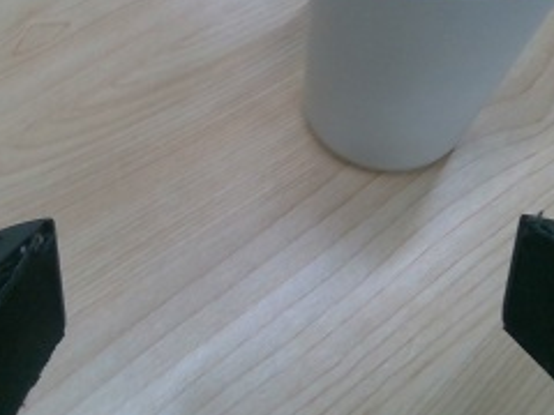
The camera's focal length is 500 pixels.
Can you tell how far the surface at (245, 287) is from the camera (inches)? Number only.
7.5
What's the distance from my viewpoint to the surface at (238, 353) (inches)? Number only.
7.1
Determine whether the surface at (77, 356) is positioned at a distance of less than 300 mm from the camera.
yes
